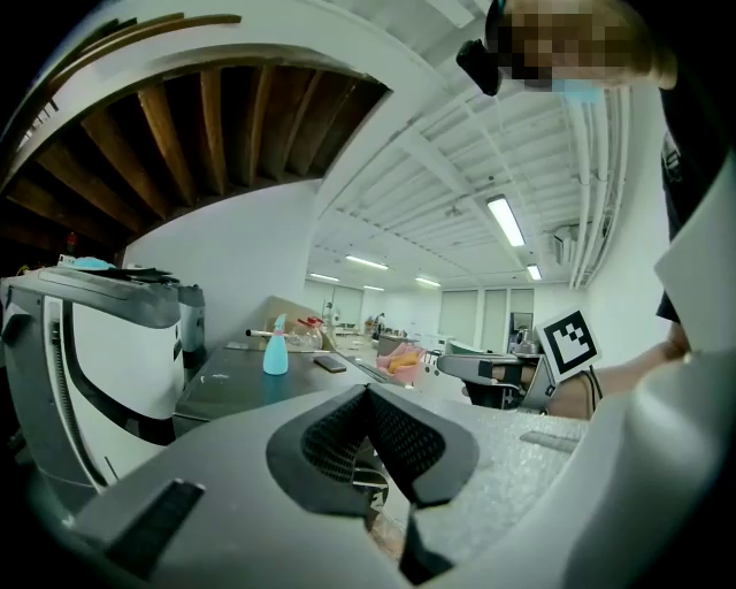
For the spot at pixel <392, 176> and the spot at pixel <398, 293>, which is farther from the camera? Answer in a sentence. The spot at pixel <398, 293>, it's more distant.
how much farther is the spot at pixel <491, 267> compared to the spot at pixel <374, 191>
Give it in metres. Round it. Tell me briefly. 1.9 metres, approximately.
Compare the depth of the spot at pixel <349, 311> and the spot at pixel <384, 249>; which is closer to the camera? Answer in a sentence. The spot at pixel <384, 249> is in front.
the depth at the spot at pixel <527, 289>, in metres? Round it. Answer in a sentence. That's 4.1 metres.
